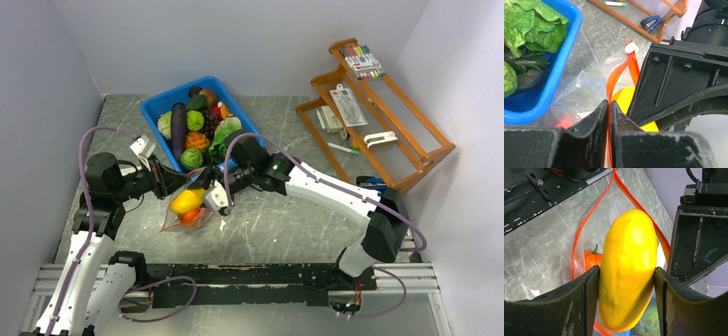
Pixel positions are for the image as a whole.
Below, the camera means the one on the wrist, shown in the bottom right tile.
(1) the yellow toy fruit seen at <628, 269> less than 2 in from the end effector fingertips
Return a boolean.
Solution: true
